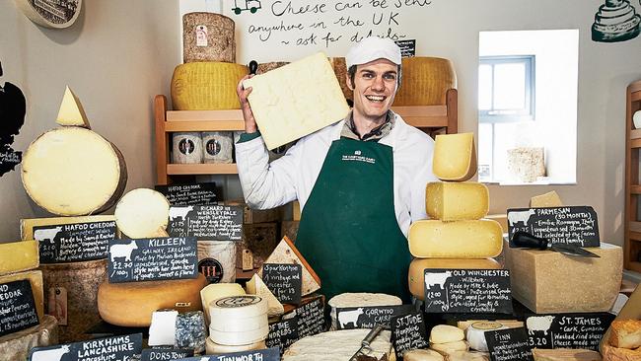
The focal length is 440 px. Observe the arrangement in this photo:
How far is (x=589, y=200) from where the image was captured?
10.8 ft

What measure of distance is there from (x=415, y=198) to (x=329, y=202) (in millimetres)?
424

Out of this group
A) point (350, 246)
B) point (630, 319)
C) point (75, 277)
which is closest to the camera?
point (630, 319)

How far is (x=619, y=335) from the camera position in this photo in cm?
107

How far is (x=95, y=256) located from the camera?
4.89 ft

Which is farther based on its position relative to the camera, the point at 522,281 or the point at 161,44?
the point at 161,44

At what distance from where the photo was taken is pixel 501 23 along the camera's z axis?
3260 millimetres

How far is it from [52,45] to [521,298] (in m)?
2.09

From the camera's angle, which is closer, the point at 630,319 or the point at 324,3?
the point at 630,319

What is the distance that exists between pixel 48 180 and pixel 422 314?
1306 mm

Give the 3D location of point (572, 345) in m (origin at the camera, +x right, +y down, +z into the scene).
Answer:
(0.77, 0.51, 1.34)

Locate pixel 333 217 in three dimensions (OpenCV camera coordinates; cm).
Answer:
(7, 18, 217)

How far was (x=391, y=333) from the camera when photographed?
1225mm

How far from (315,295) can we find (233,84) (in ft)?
5.14

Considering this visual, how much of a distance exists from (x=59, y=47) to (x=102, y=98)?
0.38 metres

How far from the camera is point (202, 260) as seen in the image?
5.26ft

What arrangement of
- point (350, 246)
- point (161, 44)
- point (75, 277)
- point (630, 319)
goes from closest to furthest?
1. point (630, 319)
2. point (75, 277)
3. point (350, 246)
4. point (161, 44)

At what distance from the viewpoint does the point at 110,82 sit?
230 cm

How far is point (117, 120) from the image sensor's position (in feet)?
7.78

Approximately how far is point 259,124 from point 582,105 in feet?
8.39

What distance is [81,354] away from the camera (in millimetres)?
1025

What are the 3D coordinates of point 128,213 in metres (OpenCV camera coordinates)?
(-0.68, 0.12, 1.55)

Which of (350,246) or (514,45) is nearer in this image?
(350,246)
